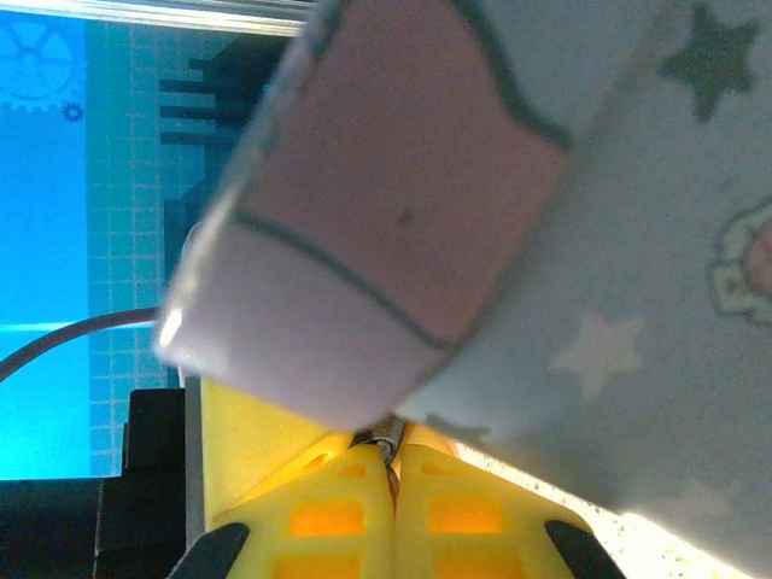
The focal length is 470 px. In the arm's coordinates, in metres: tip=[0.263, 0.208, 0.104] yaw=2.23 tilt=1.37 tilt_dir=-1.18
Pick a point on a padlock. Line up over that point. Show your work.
Padlock: pixel (386, 439)
Where the gripper would land: (393, 468)
Offset right in the image ≈ -0.002 m
Offset up in the image ≈ 0.006 m
Image right, in the arm's axes = (cos(yaw), sin(yaw)) = (cos(2.23), sin(2.23)) = (-0.612, 0.790)
Image up, in the arm's axes = (-sin(yaw), cos(yaw)) = (-0.790, -0.612)
Move = offset right * image right + offset up * image up = -0.002 * (-0.612, 0.790) + 0.006 * (-0.790, -0.612) = (-0.004, -0.005) m
Goal = tip + move = (0.263, 0.208) + (-0.004, -0.005) = (0.259, 0.203) m
Distance to move = sqrt((-0.004)^2 + (-0.005)^2) = 0.006 m
Lined up already (within 0.02 m)? 0.006 < 0.02, so yes
